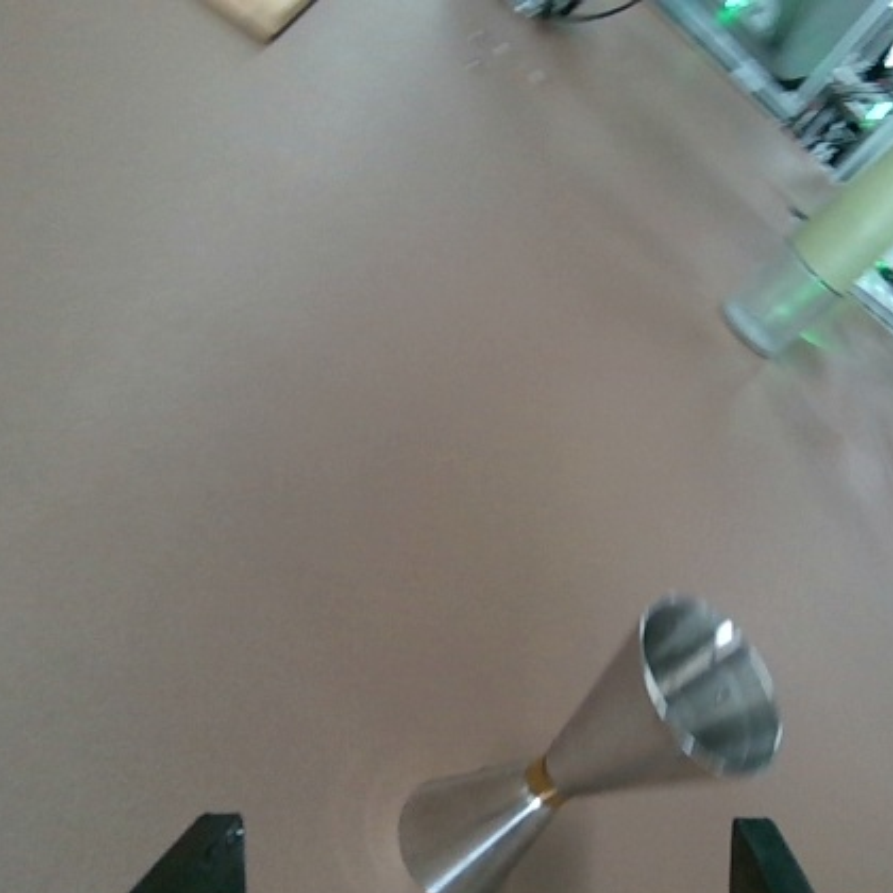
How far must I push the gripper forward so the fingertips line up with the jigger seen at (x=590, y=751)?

Estimated 45 mm.

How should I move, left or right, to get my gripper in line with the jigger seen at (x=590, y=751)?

Right!

